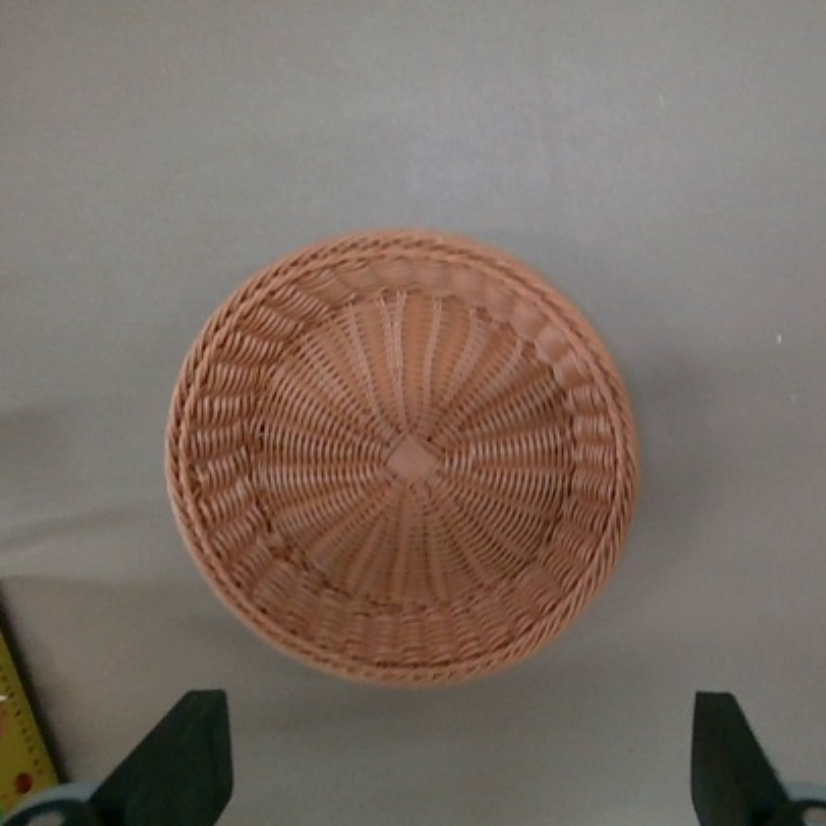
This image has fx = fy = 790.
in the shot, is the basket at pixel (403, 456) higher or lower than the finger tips higher
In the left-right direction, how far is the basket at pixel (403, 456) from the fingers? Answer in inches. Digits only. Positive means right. -2.7
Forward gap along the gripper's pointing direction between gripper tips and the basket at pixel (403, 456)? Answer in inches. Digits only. 14.7
